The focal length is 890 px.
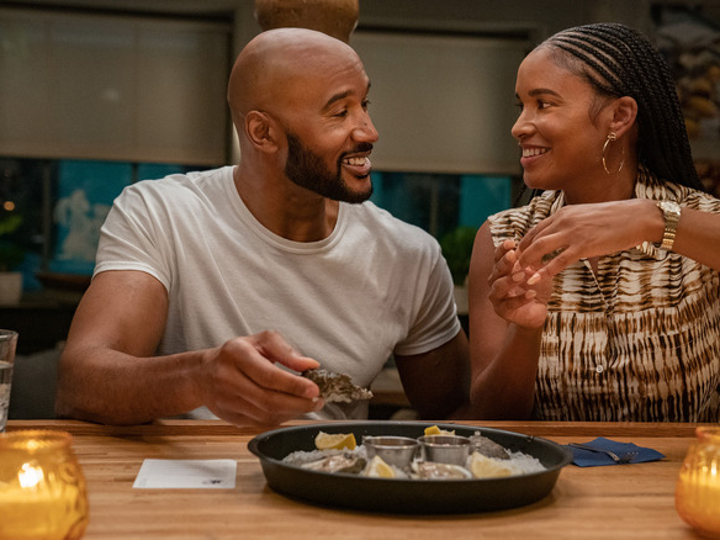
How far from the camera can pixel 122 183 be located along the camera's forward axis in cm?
621

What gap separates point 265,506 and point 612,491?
436mm

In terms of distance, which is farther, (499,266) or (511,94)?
(511,94)

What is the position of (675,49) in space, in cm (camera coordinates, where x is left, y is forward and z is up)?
(-198, 550, 139)

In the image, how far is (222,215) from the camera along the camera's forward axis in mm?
1960

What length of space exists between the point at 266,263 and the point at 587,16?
433 cm

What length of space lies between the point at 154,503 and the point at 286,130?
1087mm

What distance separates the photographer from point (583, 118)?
174cm

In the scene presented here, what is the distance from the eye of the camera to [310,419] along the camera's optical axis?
1784 millimetres

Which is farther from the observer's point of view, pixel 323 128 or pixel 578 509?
pixel 323 128

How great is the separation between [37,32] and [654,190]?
5.10m

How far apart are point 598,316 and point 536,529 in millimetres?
883

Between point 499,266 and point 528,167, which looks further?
point 528,167

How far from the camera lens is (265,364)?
3.56ft

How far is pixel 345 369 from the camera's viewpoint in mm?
1929

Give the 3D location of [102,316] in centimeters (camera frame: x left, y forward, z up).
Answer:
(47, 166, -9)

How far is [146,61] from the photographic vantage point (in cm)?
605

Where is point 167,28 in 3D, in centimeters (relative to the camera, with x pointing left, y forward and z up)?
(129, 603, 162)

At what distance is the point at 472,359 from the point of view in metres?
1.85

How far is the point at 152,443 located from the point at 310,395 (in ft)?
1.33

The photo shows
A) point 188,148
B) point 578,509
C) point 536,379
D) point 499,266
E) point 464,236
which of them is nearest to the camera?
point 578,509

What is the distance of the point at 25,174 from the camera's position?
616cm

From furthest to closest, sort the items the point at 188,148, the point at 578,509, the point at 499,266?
the point at 188,148 > the point at 499,266 > the point at 578,509
